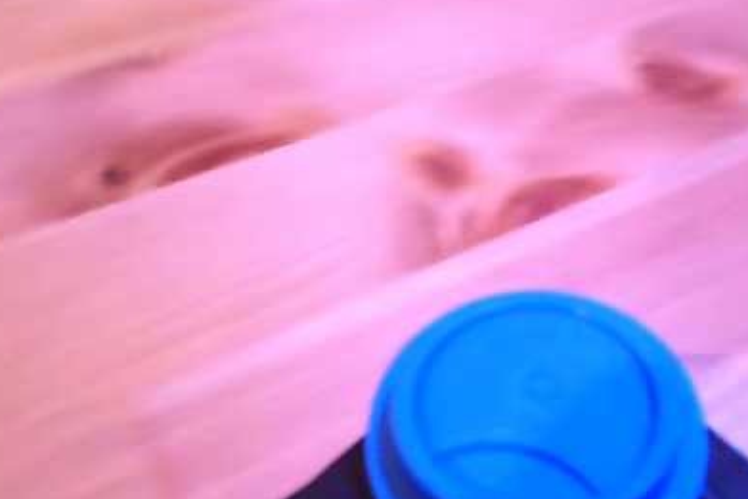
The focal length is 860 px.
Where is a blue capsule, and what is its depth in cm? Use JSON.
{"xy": [536, 440], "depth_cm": 8.6}
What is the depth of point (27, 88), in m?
0.201
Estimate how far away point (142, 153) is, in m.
0.189
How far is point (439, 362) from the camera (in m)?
0.095
